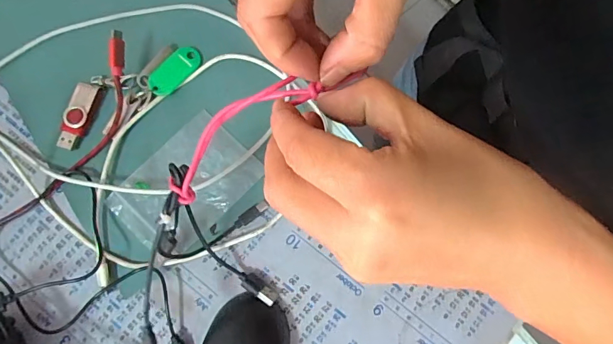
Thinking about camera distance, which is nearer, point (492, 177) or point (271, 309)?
point (492, 177)

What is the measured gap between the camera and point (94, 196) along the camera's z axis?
316 mm

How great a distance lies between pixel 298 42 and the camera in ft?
0.569

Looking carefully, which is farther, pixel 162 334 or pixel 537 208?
pixel 162 334

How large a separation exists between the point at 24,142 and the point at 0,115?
3.1 centimetres

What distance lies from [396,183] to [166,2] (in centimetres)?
29.9

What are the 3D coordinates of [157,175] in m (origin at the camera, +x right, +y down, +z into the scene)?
(-0.112, 0.003, 0.320)

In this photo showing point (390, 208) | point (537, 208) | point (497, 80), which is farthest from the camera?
point (497, 80)

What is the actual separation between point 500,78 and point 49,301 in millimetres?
354

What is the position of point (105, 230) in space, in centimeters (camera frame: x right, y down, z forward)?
(-14.9, 4.3, 31.5)

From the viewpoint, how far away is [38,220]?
0.317m

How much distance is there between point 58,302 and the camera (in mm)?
305

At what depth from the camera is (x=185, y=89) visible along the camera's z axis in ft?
1.099

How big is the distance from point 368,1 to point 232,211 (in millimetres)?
198

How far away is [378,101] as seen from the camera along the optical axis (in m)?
0.166

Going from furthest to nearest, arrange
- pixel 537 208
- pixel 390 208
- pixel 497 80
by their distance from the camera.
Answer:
pixel 497 80 → pixel 537 208 → pixel 390 208

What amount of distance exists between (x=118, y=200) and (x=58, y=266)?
0.210 ft

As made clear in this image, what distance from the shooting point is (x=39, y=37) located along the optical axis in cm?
34.1

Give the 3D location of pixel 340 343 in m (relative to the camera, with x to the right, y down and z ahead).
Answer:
(0.024, 0.122, 0.303)

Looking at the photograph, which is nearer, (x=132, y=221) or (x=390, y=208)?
(x=390, y=208)

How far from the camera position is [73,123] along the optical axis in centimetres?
32.0

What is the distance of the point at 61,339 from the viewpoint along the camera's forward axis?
302mm

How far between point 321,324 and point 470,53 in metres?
0.224
